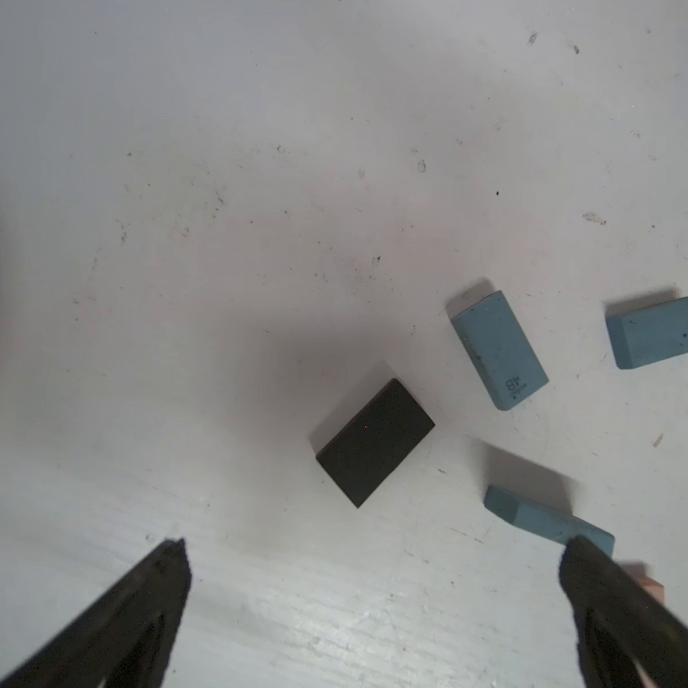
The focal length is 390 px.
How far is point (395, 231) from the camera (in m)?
0.17
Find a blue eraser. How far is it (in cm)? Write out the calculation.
Position in the image: (500, 352)
Edges: (475, 304), (524, 398)
Span in pixels = √((524 - 475)² + (398 - 304)²) = 106 px
Physical span ≈ 4.4 cm
Depth = focal length · physical span / span in pixels = 390 · 4.4 / 106 = 16.2 cm
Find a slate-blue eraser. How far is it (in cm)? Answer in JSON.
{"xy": [546, 522], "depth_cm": 14.8}
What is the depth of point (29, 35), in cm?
15.5
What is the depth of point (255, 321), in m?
0.16
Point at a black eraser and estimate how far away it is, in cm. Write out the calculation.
Position in the image: (385, 431)
Edges: (335, 482), (416, 401)
Span in pixels = √((416 - 335)² + (482 - 401)²) = 115 px
Physical span ≈ 4.4 cm
Depth = focal length · physical span / span in pixels = 390 · 4.4 / 115 = 14.9 cm
